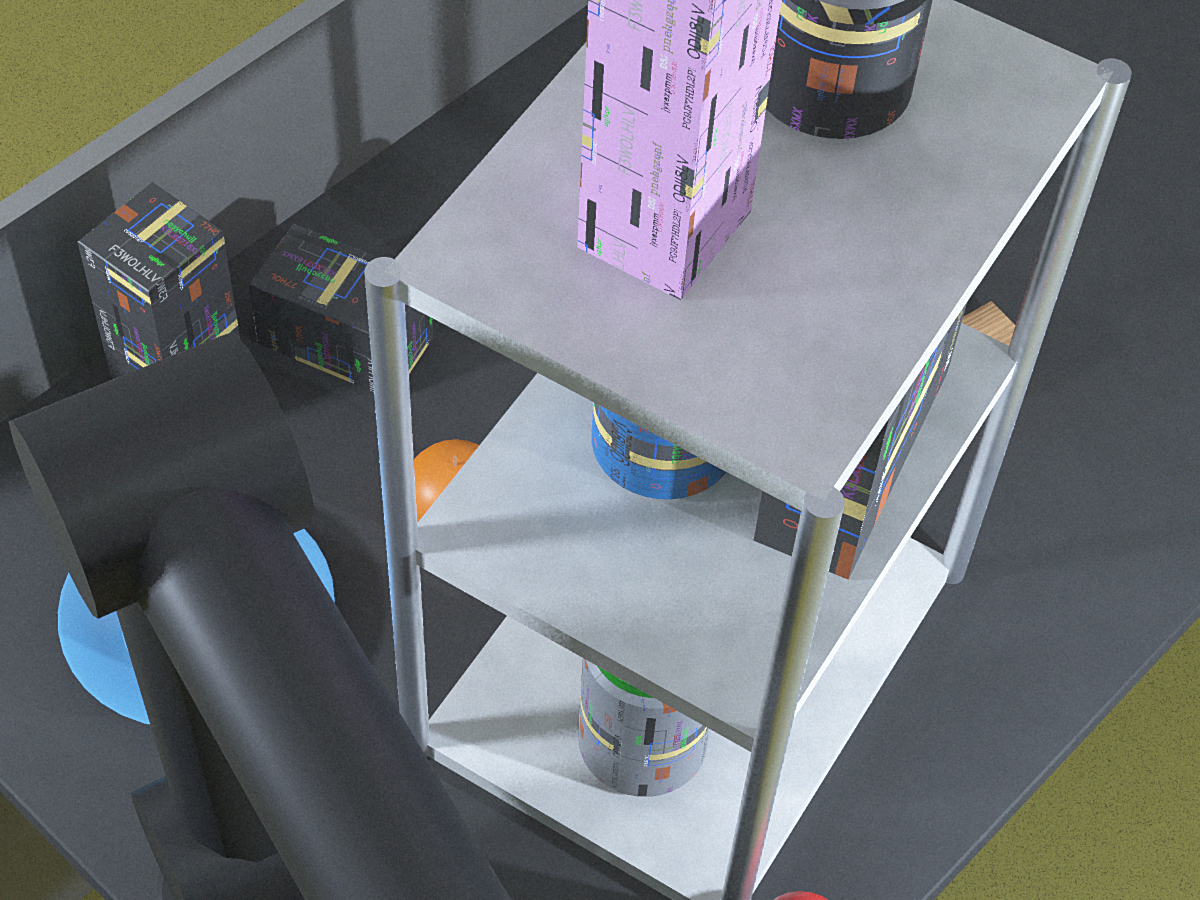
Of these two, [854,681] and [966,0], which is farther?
[966,0]

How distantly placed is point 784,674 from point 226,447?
0.32 m

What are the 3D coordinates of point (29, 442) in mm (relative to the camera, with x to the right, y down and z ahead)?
(-263, -3, 1018)

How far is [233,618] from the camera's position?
1.00 meters

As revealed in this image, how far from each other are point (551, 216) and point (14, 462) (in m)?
0.69

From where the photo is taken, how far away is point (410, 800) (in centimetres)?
97.7

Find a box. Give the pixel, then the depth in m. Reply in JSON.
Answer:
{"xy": [323, 307], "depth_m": 1.654}

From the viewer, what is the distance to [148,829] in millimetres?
1344

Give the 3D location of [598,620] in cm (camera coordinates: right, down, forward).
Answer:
(-0.1, 9.9, 128.4)

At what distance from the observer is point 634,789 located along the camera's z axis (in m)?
1.49

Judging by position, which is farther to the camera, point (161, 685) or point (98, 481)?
point (161, 685)

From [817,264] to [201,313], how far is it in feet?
1.99

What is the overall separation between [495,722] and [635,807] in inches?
4.53

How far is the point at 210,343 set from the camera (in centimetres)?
106.5

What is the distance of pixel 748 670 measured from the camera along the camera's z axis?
1.27 meters

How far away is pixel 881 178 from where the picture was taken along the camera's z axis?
3.766 ft

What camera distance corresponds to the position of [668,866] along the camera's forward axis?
1472mm

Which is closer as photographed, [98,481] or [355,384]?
[98,481]
